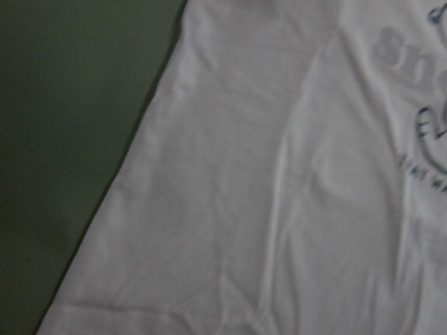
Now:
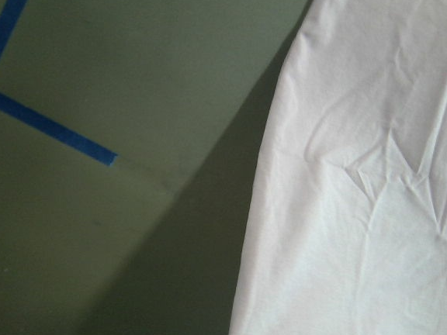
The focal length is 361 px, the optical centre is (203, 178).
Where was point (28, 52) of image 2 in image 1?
out of view
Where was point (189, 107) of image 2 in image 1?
out of view
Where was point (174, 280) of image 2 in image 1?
out of view
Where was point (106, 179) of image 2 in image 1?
out of view
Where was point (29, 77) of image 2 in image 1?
out of view
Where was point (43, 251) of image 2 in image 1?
out of view
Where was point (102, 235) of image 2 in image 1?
out of view
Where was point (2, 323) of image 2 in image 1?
out of view
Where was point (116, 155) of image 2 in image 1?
out of view
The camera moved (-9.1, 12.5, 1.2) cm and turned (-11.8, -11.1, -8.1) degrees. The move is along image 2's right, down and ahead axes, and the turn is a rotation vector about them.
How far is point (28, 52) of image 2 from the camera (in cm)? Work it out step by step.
In image 1: out of view, so can't triangulate
Depth: about 22.6 cm
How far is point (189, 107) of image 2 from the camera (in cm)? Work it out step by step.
In image 1: out of view, so can't triangulate
Depth: about 24.1 cm
